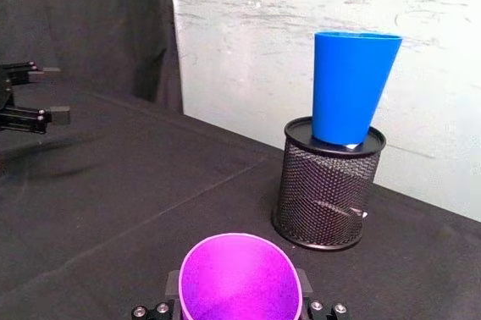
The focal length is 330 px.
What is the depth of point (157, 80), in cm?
101.1
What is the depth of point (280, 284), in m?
0.16
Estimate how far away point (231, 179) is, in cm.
41.4
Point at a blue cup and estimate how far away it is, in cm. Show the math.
Position in the image: (352, 61)
Edges: (313, 87), (381, 89)
Apparent size = √((381 − 313)² + (89 − 87)²) = 68 px
Real size ≈ 5.0 cm
Distance from the camera = focal length × real size ÷ apparent size = 330 × 5.0 ÷ 68 = 24.3 cm
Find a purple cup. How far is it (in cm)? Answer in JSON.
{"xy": [240, 285], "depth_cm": 16.8}
